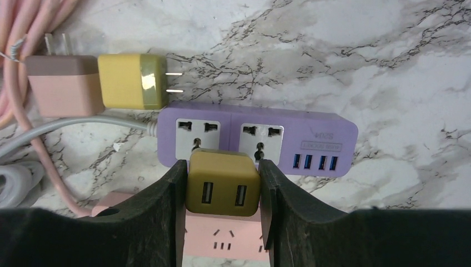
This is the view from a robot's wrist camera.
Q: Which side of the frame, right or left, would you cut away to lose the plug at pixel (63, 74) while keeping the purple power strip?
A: left
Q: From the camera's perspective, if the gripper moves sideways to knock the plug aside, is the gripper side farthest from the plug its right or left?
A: right
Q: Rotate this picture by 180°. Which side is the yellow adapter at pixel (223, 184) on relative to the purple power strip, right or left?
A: right
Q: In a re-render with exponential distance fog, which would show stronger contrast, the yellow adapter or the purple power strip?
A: the yellow adapter
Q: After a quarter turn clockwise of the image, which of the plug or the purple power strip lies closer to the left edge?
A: the purple power strip
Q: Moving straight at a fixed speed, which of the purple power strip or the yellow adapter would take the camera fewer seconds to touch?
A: the yellow adapter
